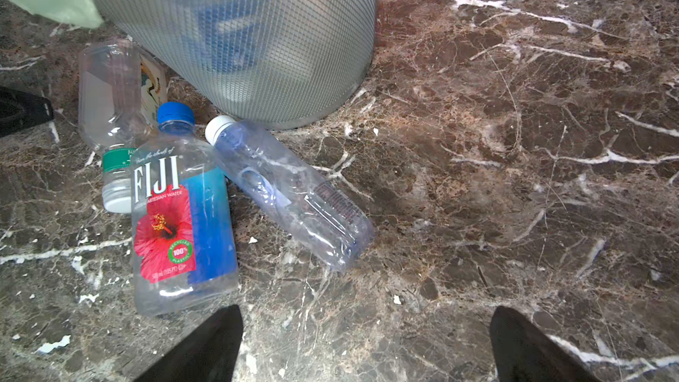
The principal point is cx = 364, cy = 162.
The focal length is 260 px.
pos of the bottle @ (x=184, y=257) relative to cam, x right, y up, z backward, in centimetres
(-13.3, -5.7, -19.2)

